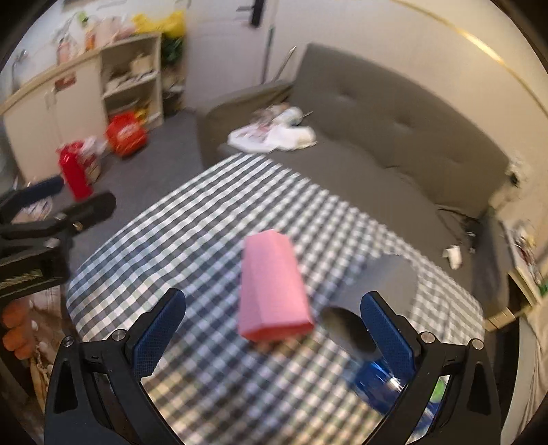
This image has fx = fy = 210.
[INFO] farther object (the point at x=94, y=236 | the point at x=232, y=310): the point at x=94, y=236
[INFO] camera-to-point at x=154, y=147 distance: 122.5 centimetres
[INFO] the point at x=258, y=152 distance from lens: 75.0 centimetres
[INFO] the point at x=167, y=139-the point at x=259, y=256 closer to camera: the point at x=259, y=256
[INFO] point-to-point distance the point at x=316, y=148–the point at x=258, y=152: 26.4 centimetres
